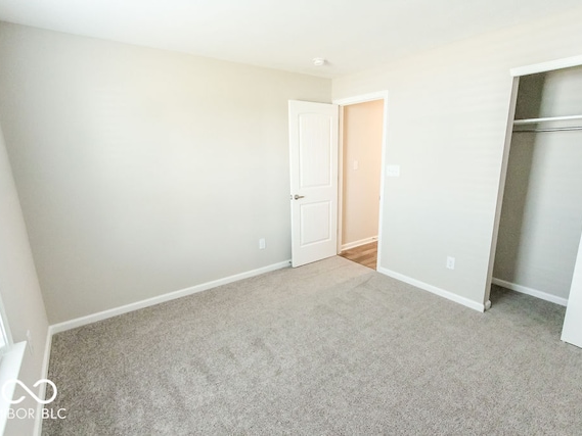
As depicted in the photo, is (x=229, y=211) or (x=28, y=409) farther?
(x=229, y=211)

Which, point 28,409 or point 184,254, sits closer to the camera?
point 28,409

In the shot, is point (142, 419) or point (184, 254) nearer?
point (142, 419)

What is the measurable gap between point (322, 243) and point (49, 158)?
9.61ft

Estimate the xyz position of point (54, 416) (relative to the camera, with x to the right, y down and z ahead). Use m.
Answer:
(-1.32, 1.11, 1.69)

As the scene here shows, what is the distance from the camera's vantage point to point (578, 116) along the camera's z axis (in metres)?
2.19

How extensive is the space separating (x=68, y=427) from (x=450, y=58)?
12.3ft

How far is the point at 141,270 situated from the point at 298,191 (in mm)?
1875

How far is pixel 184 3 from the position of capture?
1813mm

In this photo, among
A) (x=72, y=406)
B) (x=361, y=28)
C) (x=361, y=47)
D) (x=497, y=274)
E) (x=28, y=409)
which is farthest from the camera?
(x=497, y=274)

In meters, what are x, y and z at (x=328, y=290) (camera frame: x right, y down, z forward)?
(0.41, 0.77, 3.11)

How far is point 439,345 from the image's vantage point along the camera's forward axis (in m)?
2.17

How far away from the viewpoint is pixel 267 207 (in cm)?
347

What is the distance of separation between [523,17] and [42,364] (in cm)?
403

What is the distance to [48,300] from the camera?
243cm

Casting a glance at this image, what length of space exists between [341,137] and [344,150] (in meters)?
0.23

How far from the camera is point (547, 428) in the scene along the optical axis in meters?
1.49

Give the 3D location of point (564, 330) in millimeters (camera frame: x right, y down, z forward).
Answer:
(2053, 845, 2141)

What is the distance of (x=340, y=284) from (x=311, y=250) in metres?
0.75

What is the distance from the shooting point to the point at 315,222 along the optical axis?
3.83m

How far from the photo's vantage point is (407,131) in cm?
299

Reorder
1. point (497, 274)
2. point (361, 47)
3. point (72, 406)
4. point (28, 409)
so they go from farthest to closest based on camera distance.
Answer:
1. point (497, 274)
2. point (361, 47)
3. point (72, 406)
4. point (28, 409)

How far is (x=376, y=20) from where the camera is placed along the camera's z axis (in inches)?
80.7
